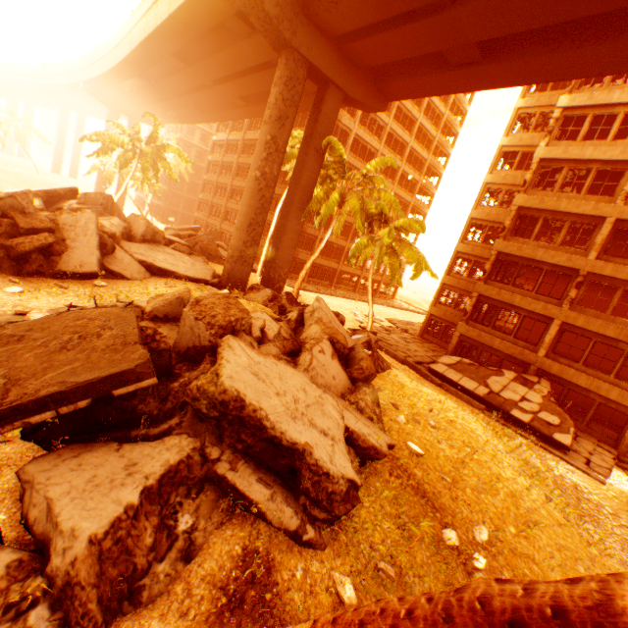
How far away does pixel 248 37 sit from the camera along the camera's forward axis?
19.8 meters

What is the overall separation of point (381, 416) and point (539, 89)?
3264 cm

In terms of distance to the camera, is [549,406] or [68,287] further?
[549,406]

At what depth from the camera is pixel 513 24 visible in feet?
40.9

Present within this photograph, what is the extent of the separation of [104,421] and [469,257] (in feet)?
93.7

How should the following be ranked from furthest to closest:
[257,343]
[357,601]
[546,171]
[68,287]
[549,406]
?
1. [546,171]
2. [549,406]
3. [68,287]
4. [257,343]
5. [357,601]

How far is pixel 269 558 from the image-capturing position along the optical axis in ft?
13.7

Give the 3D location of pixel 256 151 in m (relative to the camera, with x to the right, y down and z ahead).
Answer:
(-3.29, -9.30, 17.98)

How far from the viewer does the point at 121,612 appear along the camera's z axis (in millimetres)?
3258

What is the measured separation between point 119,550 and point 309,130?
69.6ft

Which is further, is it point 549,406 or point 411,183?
point 411,183

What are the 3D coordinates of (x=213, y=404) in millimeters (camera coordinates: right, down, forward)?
(-1540, 1390, 4809)

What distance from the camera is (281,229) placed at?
20562 mm

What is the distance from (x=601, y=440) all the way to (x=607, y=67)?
57.6 ft

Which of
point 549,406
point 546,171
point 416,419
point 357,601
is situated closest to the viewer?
point 357,601

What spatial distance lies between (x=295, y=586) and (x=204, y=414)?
103 inches

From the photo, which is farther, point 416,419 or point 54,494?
point 416,419

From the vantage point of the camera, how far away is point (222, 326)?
278 inches

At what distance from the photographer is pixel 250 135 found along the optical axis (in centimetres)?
4084

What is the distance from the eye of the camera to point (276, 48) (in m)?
17.0

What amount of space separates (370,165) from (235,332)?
53.1 ft

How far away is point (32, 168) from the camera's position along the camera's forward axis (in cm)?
6044

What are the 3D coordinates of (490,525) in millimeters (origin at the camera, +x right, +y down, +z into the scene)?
(4214, 5059, 7512)
